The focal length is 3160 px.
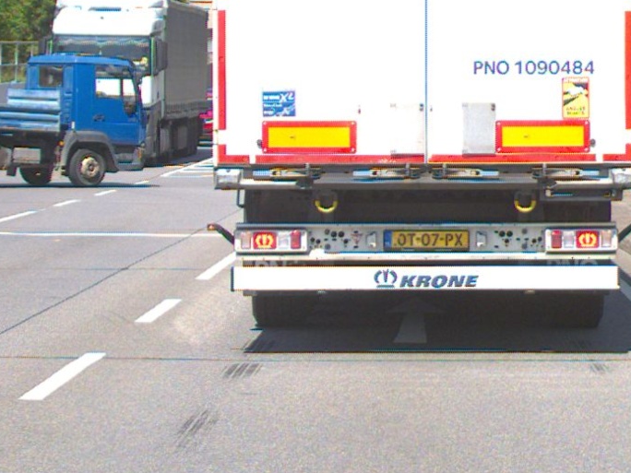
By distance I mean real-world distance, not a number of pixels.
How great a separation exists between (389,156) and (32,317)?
14.9 feet

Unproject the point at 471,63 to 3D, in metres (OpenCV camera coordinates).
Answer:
(0.94, -1.04, 19.03)

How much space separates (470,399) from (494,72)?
10.0ft

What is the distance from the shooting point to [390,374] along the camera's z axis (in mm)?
17783

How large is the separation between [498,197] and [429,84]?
330 cm

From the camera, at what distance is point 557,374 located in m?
17.8

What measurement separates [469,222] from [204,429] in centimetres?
610

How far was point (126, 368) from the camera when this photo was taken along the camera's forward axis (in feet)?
60.3

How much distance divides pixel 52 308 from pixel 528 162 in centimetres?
590

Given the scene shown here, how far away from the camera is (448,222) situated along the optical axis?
20.7 m

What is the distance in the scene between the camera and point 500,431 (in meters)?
14.8

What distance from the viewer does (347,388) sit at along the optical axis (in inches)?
667

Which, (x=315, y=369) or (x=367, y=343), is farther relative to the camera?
(x=367, y=343)

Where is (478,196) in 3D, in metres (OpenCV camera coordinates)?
(1.15, -0.27, 22.22)

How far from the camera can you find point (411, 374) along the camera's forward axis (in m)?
17.8

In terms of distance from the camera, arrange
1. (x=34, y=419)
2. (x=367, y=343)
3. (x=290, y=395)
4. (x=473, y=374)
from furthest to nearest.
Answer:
(x=367, y=343), (x=473, y=374), (x=290, y=395), (x=34, y=419)

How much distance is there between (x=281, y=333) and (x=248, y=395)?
4.49m

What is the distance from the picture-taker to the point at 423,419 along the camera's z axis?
1522 centimetres

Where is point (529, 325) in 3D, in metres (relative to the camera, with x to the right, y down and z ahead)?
(1.49, 0.61, 21.94)

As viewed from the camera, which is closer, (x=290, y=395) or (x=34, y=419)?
(x=34, y=419)

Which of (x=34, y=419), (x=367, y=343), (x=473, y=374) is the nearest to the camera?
(x=34, y=419)

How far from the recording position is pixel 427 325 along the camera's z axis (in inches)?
859
